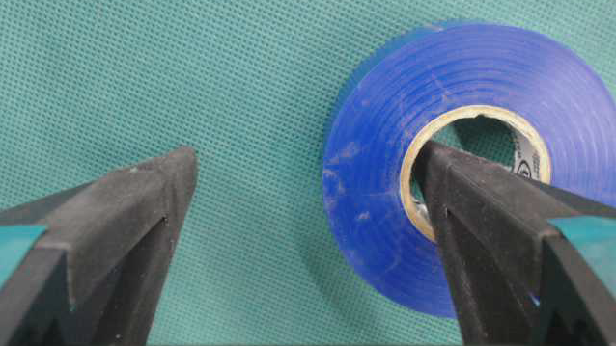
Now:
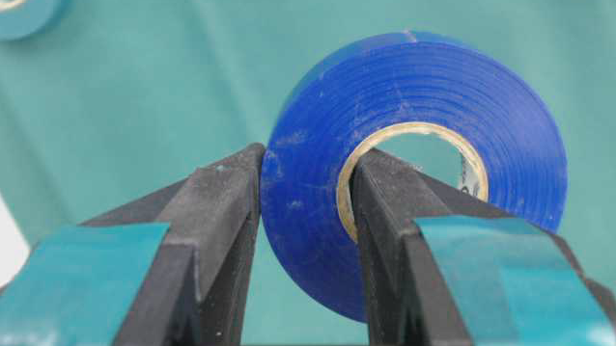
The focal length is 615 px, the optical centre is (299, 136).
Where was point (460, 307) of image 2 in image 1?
on the gripper
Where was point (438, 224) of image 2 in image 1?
on the gripper
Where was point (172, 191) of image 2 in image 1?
on the gripper
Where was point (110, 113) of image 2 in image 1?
out of view
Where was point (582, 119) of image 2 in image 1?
out of view
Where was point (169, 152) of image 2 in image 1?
out of view
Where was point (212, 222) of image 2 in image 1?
on the gripper
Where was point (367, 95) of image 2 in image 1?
moved
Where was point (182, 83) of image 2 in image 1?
out of view
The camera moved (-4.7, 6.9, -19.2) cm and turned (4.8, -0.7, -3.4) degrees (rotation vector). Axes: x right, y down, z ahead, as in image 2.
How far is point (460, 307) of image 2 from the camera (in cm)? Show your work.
In image 1: it moves with the camera, so can't triangulate
Depth by eye ≈ 7.5 cm
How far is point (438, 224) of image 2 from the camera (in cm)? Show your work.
In image 1: it moves with the camera, so can't triangulate
Depth by eye ≈ 9.5 cm
